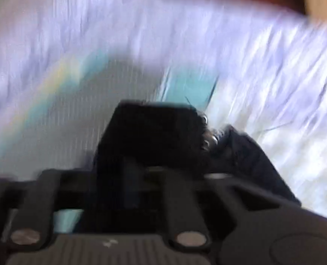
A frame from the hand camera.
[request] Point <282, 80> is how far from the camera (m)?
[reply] 0.366 meters
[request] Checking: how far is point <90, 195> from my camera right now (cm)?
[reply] 9.0 centimeters
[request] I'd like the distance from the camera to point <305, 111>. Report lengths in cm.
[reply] 32.4 centimeters
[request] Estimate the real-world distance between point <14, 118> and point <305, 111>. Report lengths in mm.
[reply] 616 millimeters
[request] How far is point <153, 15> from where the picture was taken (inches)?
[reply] 24.7 inches
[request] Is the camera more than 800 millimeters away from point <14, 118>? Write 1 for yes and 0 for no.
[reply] 0
